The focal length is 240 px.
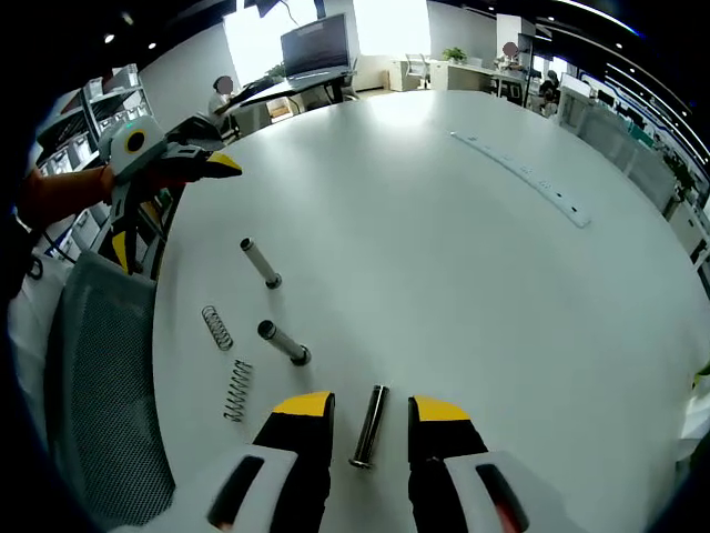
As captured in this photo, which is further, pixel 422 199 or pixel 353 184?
pixel 353 184

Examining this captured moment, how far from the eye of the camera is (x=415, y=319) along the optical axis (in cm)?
18.3

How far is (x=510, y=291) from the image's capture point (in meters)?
0.185

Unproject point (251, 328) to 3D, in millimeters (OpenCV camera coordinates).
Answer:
(-104, 40, 194)

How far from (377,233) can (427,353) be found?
0.130m

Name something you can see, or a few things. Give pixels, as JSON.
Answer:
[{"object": "mesh chair", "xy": [101, 379]}]

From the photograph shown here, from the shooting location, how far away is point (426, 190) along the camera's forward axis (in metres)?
0.273

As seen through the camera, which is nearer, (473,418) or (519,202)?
(473,418)

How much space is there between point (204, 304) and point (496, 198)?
1.224 ft

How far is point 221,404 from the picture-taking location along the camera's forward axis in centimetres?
15.6

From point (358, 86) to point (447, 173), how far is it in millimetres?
4547

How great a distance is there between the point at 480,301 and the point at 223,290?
25.5 cm

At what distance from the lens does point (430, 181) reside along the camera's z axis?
0.283 meters

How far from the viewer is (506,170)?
29.4 centimetres

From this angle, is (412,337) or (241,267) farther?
(241,267)

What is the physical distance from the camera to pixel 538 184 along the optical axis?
0.893 ft

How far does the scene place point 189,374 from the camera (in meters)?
0.172

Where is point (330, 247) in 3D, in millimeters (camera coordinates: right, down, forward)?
(-36, -37, 236)
